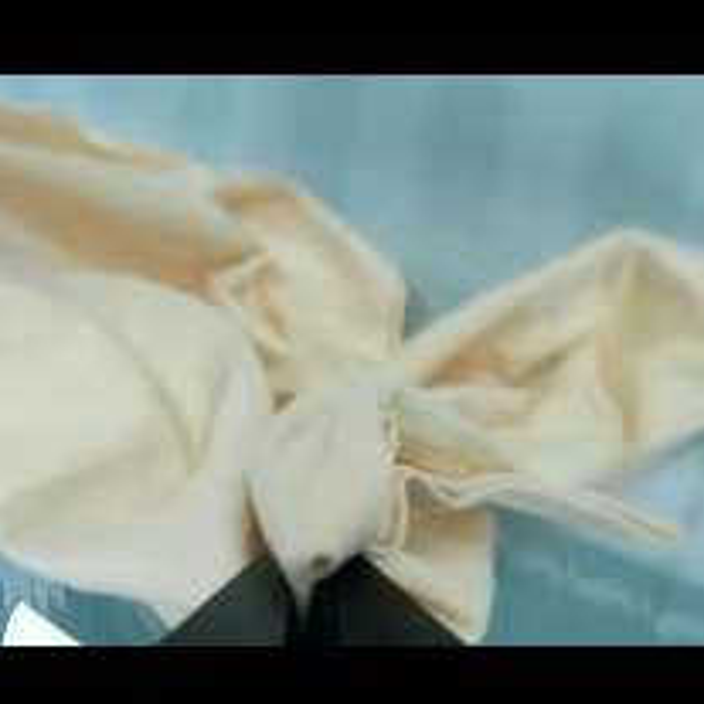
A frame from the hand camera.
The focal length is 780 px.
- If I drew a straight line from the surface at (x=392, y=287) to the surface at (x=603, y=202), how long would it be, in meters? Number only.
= 0.096
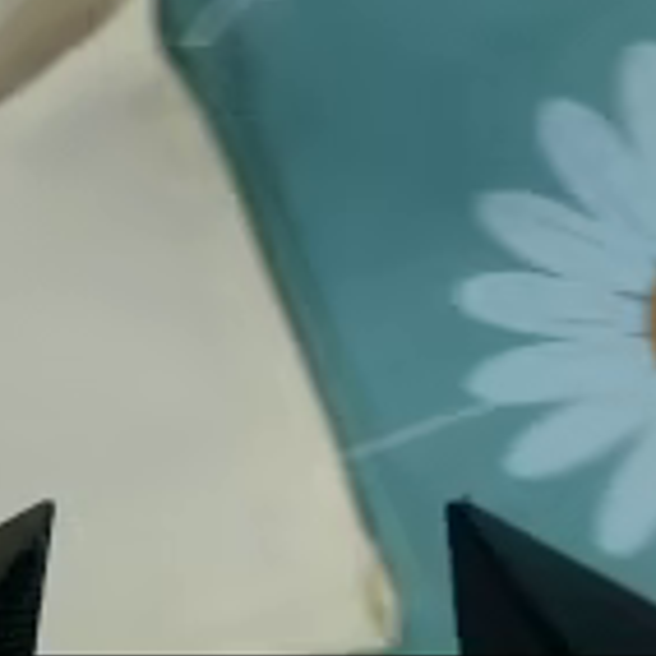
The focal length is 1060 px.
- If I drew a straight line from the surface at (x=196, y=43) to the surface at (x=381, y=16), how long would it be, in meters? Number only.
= 0.051
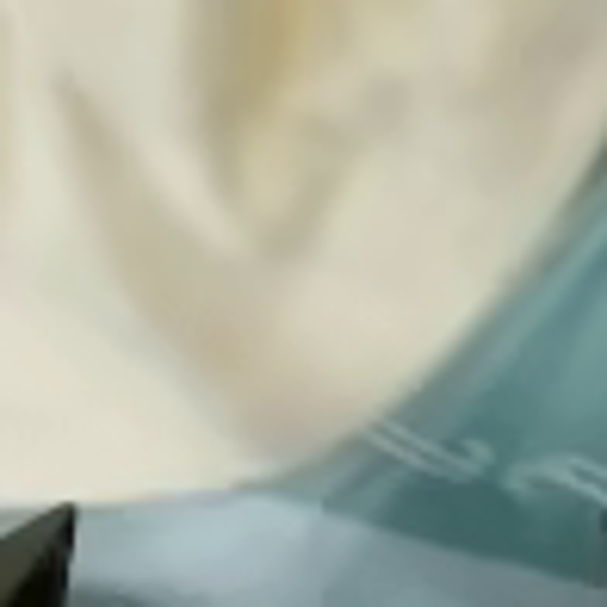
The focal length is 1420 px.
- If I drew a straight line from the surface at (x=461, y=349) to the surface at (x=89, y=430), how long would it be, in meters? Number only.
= 0.093
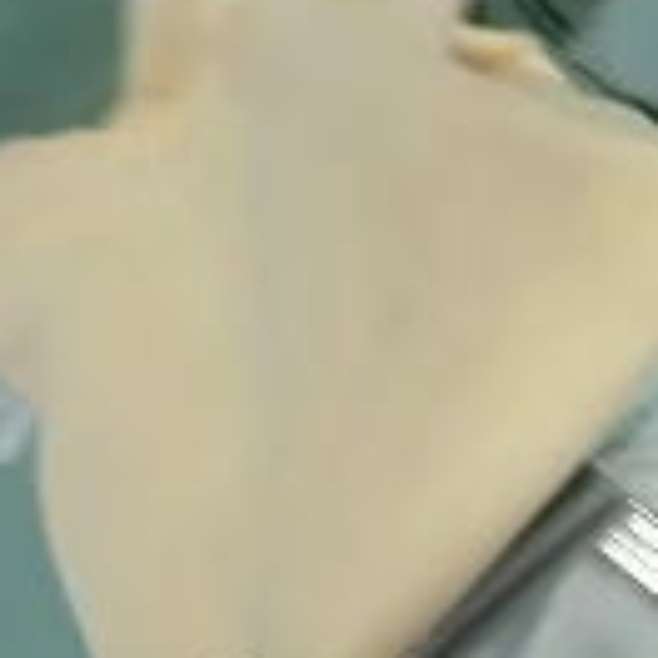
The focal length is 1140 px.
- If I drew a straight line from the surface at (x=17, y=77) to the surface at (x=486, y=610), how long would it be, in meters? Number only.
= 0.281
